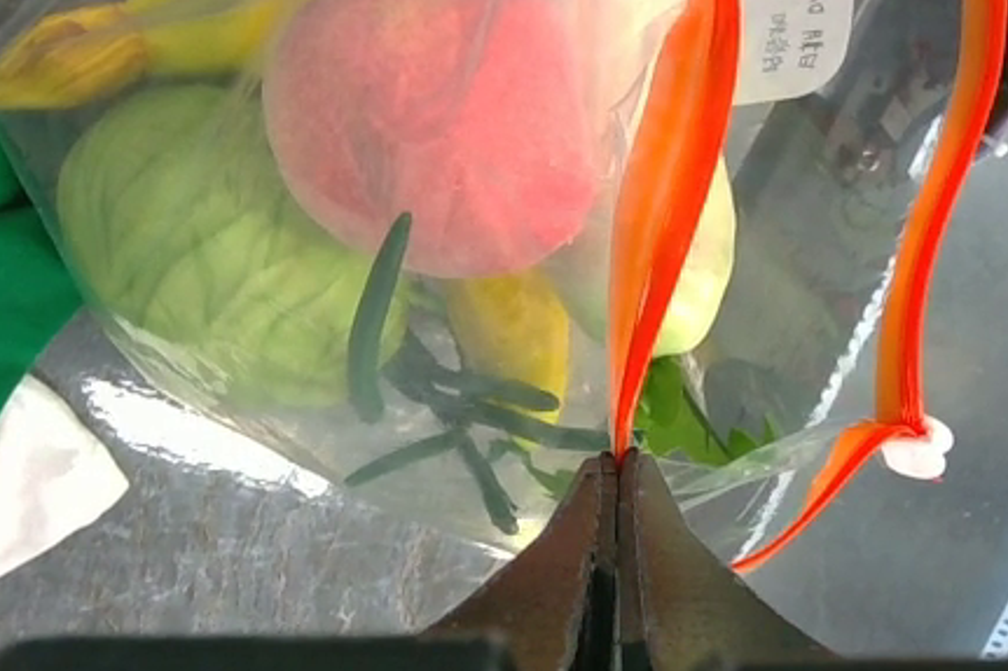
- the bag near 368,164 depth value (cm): 19.3
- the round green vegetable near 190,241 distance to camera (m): 0.218
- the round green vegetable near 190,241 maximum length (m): 0.092
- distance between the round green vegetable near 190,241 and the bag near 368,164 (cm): 5.7
